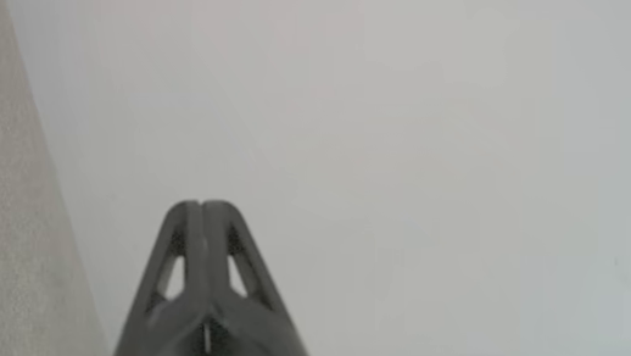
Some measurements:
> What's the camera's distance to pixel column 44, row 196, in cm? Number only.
39.7
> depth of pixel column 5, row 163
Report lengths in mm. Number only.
328
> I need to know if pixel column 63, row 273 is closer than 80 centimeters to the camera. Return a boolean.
True
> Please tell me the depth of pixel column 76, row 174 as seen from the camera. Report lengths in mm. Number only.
649
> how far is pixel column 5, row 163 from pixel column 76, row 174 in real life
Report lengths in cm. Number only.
33.3
